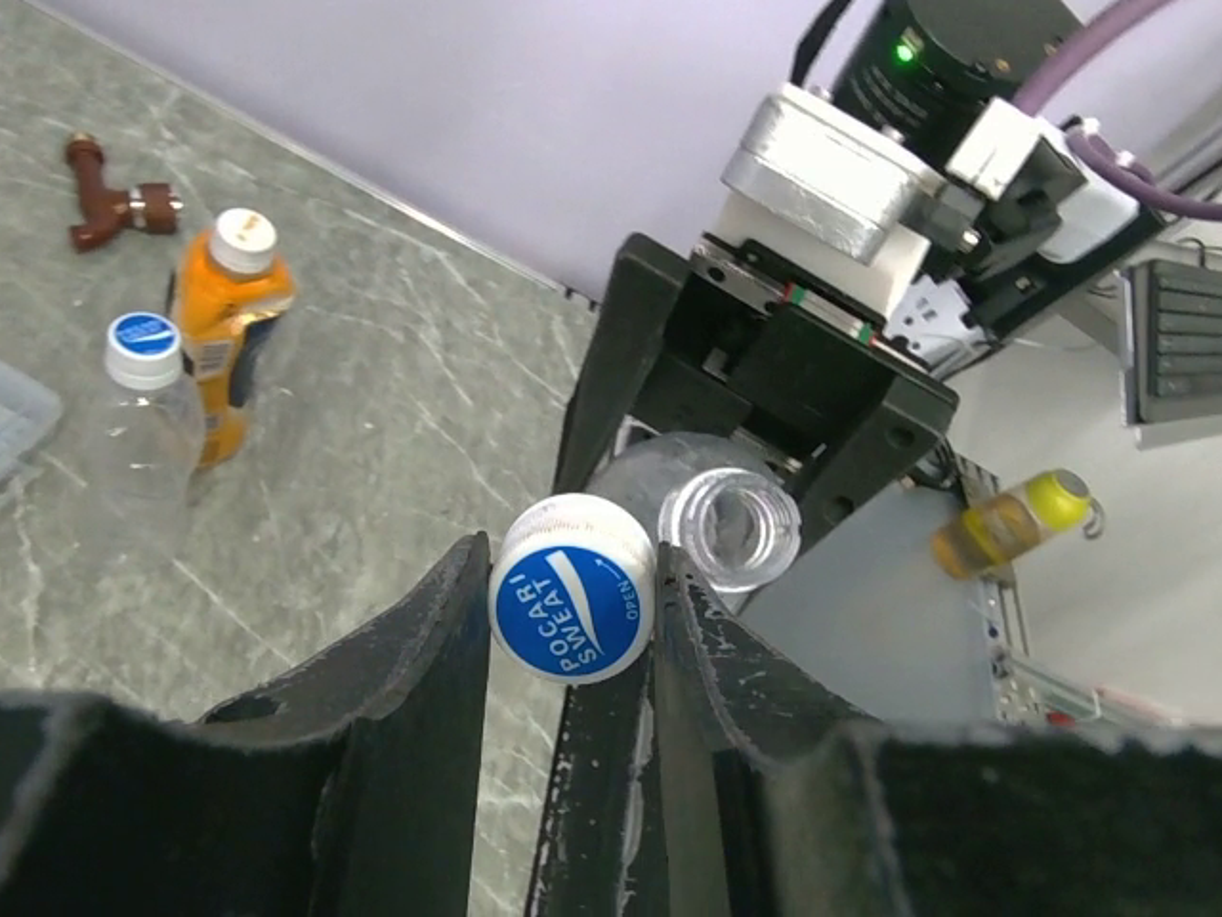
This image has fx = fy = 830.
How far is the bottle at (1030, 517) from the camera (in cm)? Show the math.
Actual size ≈ 18.5 cm
Opposite edges: (933, 549), (1091, 498)
Size in the image = √((1091 - 933)² + (549 - 498)²) = 166 px
Distance = focal length × actual size / size in the image = 830 × 18.5 / 166 = 92.5 cm
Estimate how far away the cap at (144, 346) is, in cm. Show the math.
Actual size ≈ 3.5 cm
Opposite edges: (144, 314), (144, 390)
Size in the image = 390 - 314 = 76 px
Distance = focal length × actual size / size in the image = 830 × 3.5 / 76 = 38.2 cm
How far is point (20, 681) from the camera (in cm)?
46.2
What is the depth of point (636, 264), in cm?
23.6
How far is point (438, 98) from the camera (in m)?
0.78
